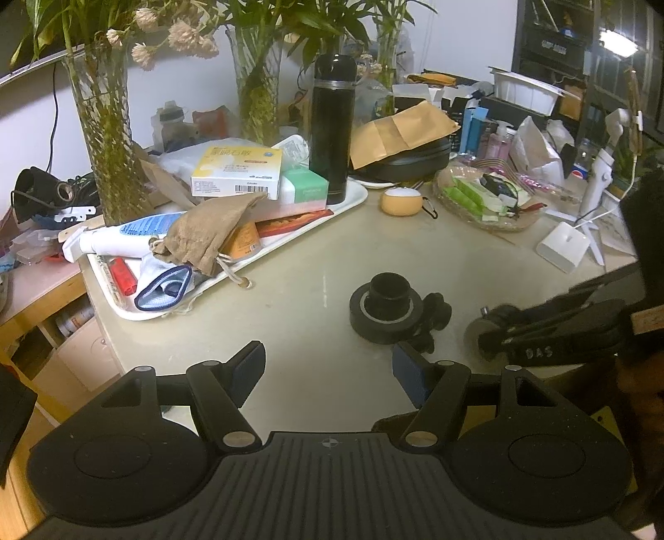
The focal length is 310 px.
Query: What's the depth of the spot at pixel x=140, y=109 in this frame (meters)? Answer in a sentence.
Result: That's 0.696 meters.
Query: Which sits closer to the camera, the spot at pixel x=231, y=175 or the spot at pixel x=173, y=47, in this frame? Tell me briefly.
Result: The spot at pixel x=173, y=47, by the look of it.
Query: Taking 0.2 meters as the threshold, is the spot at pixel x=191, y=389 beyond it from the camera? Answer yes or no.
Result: no
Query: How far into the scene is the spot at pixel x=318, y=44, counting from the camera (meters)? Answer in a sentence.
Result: Its depth is about 0.532 meters.
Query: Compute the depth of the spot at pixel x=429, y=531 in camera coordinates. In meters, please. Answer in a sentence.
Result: The camera is 0.034 meters from the spot at pixel x=429, y=531.
